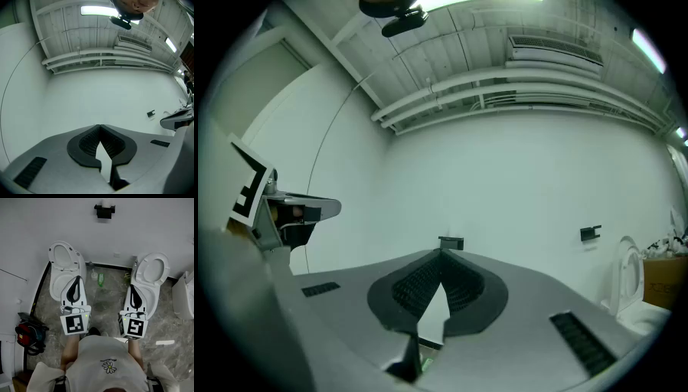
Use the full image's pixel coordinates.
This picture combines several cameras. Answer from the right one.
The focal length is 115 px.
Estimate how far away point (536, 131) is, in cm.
92.2
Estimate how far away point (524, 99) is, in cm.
90.2
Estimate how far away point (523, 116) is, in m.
1.021
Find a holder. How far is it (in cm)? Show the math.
Position in the image: (452, 242)
Edges: (440, 242), (463, 244)
Apparent span = sqrt((463 - 440)^2 + (244 - 242)^2) = 23 px
Actual span ≈ 16.9 cm
Distance = focal length * actual span / apparent span = 115 * 16.9 / 23 = 84.5 cm
